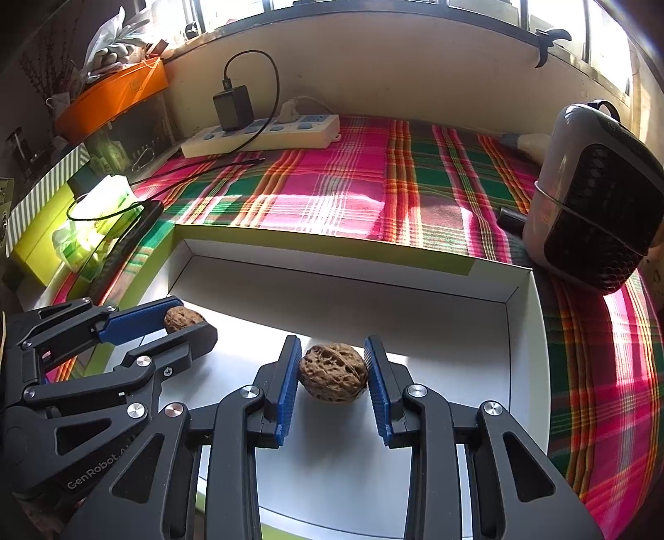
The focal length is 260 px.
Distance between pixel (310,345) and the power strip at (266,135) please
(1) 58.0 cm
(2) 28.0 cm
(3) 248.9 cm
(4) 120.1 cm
2
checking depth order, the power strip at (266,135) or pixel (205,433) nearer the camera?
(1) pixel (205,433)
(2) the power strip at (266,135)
1
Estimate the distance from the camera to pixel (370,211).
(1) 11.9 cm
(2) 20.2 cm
2
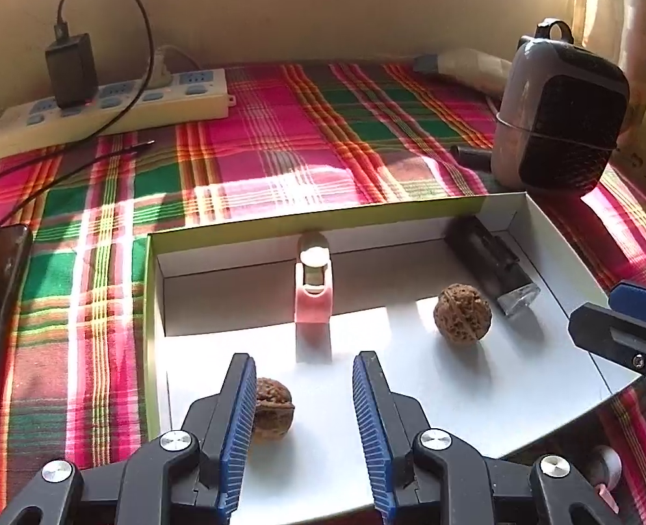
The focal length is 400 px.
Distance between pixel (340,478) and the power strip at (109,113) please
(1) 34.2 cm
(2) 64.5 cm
1
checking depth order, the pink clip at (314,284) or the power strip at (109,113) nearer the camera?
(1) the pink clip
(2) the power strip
1
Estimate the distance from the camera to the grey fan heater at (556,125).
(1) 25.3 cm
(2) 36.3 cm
1
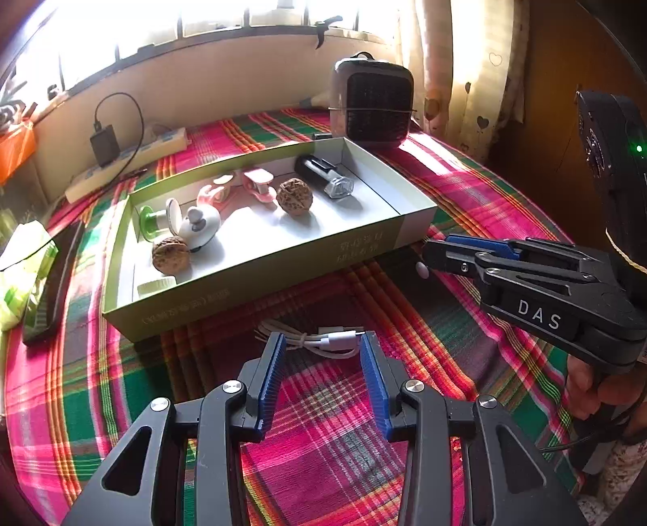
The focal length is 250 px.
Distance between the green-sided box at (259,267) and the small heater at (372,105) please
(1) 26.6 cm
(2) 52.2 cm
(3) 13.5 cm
1
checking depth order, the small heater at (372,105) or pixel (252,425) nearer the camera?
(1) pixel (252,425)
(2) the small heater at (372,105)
1
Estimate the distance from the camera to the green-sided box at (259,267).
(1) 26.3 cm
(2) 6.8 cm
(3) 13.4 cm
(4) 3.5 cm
3
